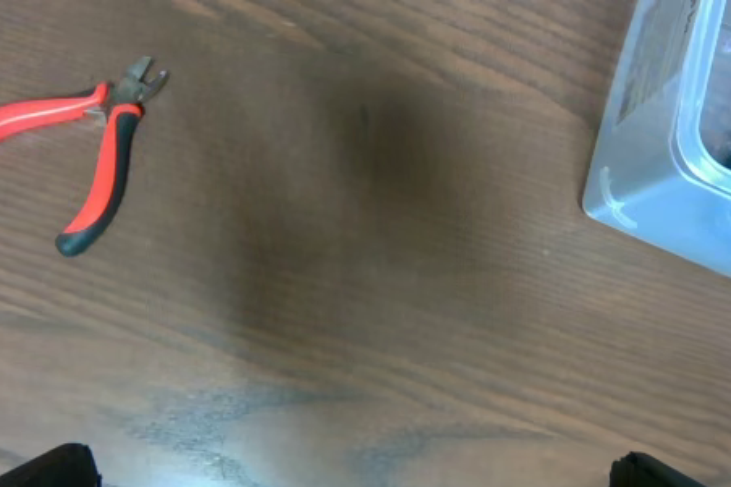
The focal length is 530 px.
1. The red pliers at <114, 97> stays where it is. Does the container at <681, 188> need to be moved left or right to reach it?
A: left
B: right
A
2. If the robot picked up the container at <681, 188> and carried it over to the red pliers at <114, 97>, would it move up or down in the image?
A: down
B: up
B
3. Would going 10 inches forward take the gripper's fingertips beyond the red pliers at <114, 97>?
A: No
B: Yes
B
